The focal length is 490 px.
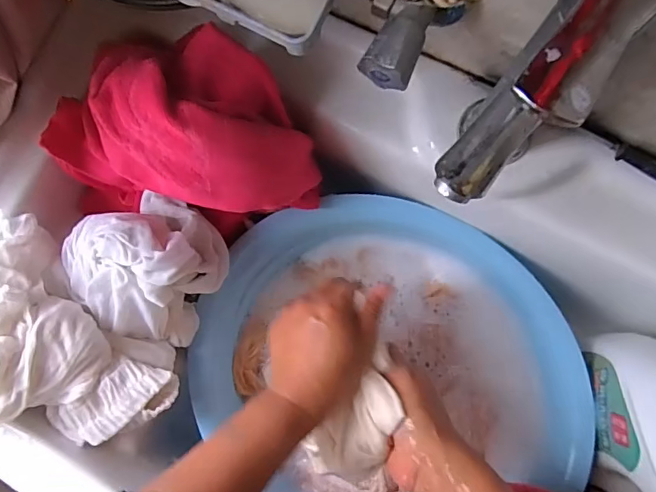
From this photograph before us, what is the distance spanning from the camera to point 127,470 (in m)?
0.453

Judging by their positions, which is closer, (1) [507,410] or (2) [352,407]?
(2) [352,407]

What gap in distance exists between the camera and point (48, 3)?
42.6cm

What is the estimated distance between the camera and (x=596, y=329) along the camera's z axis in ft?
1.756

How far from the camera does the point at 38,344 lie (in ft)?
1.238

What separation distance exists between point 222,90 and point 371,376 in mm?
250

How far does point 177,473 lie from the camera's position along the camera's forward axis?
306 mm

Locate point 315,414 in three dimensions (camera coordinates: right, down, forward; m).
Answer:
(-0.010, 0.124, 0.356)

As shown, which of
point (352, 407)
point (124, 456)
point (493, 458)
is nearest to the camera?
point (352, 407)

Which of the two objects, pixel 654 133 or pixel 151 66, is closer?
pixel 151 66

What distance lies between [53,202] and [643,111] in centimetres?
52.4

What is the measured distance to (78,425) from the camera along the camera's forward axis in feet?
1.345

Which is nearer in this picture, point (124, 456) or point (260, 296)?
point (124, 456)

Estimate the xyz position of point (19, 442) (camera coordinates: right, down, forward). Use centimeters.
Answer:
(-27.7, 17.6, 40.7)

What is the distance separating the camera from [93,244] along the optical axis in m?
0.399

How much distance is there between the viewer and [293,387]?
0.358 m

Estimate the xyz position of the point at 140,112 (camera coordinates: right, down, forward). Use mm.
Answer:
(-142, -100, 354)

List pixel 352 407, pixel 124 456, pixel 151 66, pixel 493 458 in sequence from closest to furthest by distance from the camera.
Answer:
pixel 151 66 → pixel 352 407 → pixel 124 456 → pixel 493 458

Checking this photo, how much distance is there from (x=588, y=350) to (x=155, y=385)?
0.413m

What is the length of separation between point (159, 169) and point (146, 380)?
184mm

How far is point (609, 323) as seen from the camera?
524 millimetres

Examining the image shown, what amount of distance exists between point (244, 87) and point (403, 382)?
0.259 m

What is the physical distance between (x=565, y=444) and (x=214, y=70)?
1.521ft
